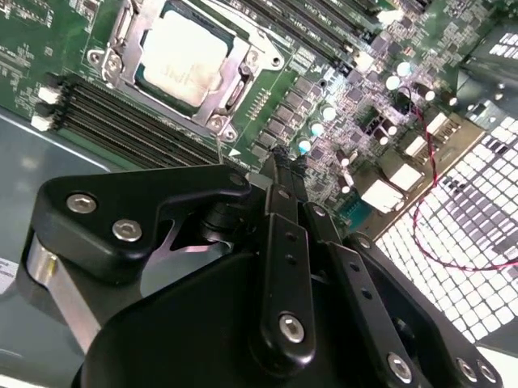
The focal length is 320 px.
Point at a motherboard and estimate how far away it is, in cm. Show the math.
Pixel: (154, 84)
Endpoints: (19, 114), (456, 114)
Apparent size = 456 - 19 = 437 px
Real size: about 28.3 cm
Distance from the camera = focal length * real size / apparent size = 320 * 28.3 / 437 = 20.7 cm
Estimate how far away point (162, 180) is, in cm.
9.3
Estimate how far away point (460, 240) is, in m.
0.16
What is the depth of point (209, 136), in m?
0.22
